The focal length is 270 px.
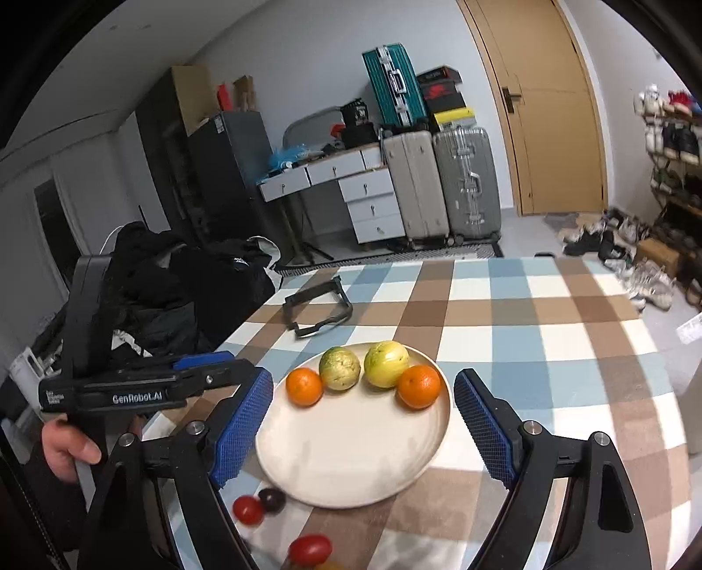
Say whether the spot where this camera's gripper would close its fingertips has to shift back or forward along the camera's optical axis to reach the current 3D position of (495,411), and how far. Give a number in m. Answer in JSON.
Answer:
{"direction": "back", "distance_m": 0.046}

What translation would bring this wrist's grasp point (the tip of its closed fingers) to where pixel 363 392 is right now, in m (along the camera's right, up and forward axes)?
(-0.001, -0.061, 0.155)

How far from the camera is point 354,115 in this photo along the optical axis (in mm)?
1422

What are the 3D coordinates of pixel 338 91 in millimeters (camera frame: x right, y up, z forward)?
(-208, 1738, 1694)

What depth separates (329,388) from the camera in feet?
0.930

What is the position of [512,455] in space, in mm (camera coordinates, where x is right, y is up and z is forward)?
(46, -47, 65)

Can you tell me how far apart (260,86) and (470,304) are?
8.892 ft

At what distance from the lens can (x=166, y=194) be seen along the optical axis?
7.085ft

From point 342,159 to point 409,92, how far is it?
637 millimetres

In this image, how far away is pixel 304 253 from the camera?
2.344 meters

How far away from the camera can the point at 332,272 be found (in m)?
0.614

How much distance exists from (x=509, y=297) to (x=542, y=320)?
7.3 centimetres

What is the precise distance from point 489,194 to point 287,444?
1663mm

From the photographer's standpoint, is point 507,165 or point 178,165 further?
point 178,165

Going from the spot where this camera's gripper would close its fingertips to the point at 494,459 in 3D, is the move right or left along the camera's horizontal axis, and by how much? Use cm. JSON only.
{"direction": "right", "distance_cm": 4.4}

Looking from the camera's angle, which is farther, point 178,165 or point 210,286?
point 178,165

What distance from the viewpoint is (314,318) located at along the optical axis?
46.2 centimetres

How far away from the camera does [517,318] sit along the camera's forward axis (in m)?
0.315

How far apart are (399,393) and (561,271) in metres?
0.355

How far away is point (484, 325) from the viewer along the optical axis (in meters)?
0.326

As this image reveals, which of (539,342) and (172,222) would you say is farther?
(172,222)

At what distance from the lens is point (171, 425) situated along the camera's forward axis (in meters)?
0.300

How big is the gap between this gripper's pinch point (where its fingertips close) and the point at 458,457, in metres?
0.139

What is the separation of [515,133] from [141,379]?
233.7cm

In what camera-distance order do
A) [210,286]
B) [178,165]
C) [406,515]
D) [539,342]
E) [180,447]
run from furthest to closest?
1. [178,165]
2. [210,286]
3. [539,342]
4. [406,515]
5. [180,447]

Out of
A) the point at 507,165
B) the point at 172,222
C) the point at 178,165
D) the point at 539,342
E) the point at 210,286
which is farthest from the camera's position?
the point at 172,222

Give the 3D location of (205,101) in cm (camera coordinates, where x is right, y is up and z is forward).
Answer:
(-159.6, 203.6, 177.9)
